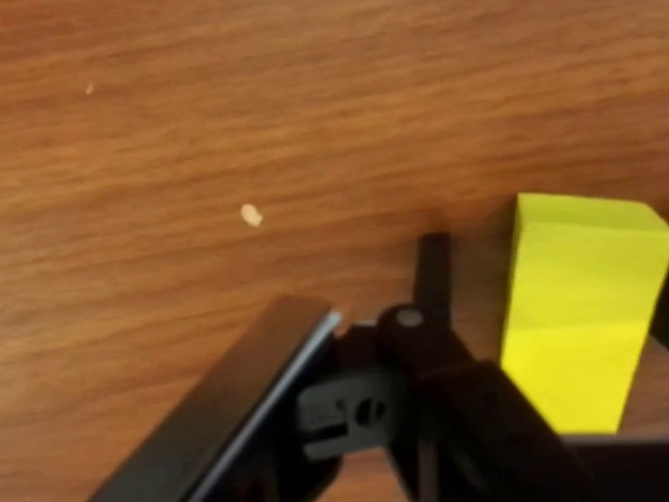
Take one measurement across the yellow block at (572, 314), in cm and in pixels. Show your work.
Real span ≈ 3.0 cm
Edges: (508, 308), (649, 322)
Apparent span = √((649 - 508)² + (322 - 308)²) = 142 px
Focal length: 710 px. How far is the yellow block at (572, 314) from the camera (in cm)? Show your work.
Distance = focal length × real span / apparent span = 710 × 3.0 / 142 = 15.0 cm
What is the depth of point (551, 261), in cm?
14.9
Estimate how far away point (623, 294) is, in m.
0.15
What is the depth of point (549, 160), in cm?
16.4
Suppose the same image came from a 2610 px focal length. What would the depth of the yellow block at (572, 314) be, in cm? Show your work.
Distance = focal length × real span / apparent span = 2610 × 3.0 / 142 = 55.1 cm
